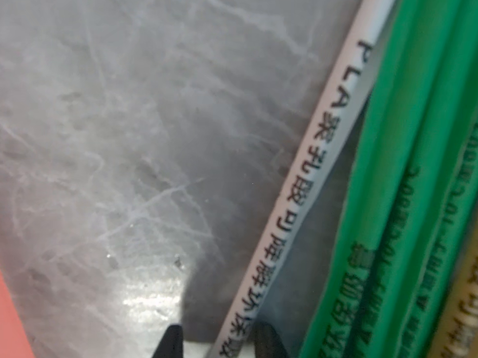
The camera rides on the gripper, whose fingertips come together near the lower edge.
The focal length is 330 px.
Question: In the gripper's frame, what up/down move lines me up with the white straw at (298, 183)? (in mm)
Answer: Up by 45 mm

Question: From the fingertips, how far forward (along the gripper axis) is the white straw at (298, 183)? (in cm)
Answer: 0.9 cm

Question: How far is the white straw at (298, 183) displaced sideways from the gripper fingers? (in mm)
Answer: Right by 19 mm

